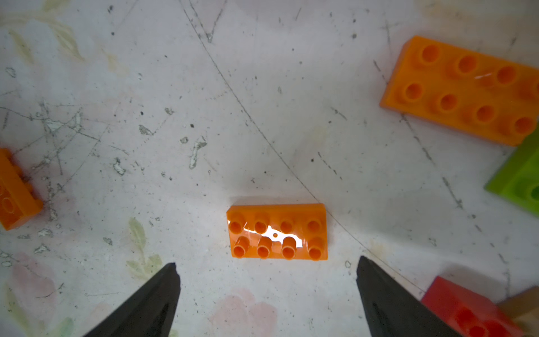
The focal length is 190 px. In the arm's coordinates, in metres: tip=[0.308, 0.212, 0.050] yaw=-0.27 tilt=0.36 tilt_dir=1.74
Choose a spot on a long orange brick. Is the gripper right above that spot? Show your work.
Long orange brick: pixel (277, 232)
Going straight down, the gripper lands at: (274, 243)
Error right in the picture ~ 0.002 m
Error up in the picture ~ 0.008 m
Picture right, in the arm's axes = (cos(yaw), sin(yaw)) = (cos(-0.27), sin(-0.27)) = (0.964, -0.267)
Picture up, in the arm's axes = (-sin(yaw), cos(yaw)) = (0.267, 0.964)
Move = error right * picture right + error up * picture up = 0.002 * (0.964, -0.267) + 0.008 * (0.267, 0.964) = (0.004, 0.007) m
Target = tip + move = (0.308, 0.212) + (0.004, 0.007) = (0.312, 0.219) m
Length of the move = sqrt(0.004**2 + 0.007**2) = 0.008 m
Lined up (within 0.02 m)? 0.008 < 0.02, so yes
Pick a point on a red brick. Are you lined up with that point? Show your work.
Red brick: pixel (463, 309)
Going straight down, the gripper lands at: (274, 243)
Error right in the picture ~ 0.102 m
Error up in the picture ~ -0.020 m
Picture right, in the arm's axes = (cos(yaw), sin(yaw)) = (cos(-0.27), sin(-0.27)) = (0.964, -0.267)
Picture up, in the arm's axes = (-sin(yaw), cos(yaw)) = (0.267, 0.964)
Move = error right * picture right + error up * picture up = 0.102 * (0.964, -0.267) + (-0.020) * (0.267, 0.964) = (0.093, -0.047) m
Target = tip + move = (0.308, 0.212) + (0.093, -0.047) = (0.401, 0.165) m
Length of the move = sqrt(0.093**2 + (-0.047)**2) = 0.104 m
Lined up (within 0.02 m)? 0.104 >= 0.02, so no
